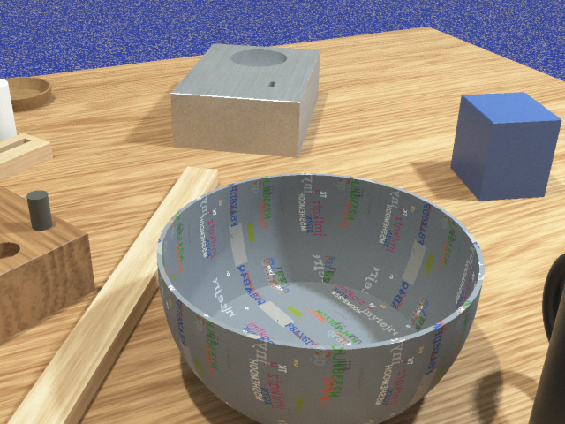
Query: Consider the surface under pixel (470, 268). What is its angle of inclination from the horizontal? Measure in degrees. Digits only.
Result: 88
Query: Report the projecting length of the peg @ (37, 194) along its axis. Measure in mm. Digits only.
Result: 20
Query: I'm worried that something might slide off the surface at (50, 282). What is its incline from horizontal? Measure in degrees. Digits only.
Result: 90
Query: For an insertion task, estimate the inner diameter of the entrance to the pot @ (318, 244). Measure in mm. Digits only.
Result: 151
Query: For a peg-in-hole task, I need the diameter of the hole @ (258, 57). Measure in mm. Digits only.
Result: 53
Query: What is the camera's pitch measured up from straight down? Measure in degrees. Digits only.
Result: 61
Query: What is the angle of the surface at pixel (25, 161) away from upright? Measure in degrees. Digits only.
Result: 0
